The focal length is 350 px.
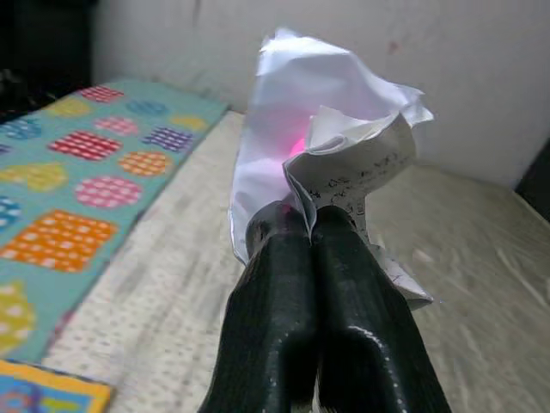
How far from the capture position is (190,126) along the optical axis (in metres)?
1.10

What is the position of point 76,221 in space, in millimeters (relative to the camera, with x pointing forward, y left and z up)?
(636, 360, -33)

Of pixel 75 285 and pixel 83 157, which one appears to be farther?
pixel 83 157

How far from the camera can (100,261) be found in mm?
576

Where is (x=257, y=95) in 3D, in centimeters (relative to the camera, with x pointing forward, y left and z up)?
(11.7, 0.6, 3.6)

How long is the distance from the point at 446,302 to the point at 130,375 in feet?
1.98

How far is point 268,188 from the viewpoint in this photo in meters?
0.12

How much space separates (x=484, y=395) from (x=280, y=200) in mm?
627

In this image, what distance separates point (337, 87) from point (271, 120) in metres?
0.02

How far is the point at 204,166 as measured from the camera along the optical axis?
3.034 feet

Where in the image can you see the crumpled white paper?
[322,138]

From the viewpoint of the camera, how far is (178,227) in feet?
2.29

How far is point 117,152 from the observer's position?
0.87 m

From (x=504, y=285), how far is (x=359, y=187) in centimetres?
90.8

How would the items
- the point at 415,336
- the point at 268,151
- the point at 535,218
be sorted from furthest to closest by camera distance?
1. the point at 535,218
2. the point at 268,151
3. the point at 415,336

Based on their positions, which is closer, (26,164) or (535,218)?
(26,164)

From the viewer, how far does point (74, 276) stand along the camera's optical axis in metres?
0.54

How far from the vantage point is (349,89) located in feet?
0.36
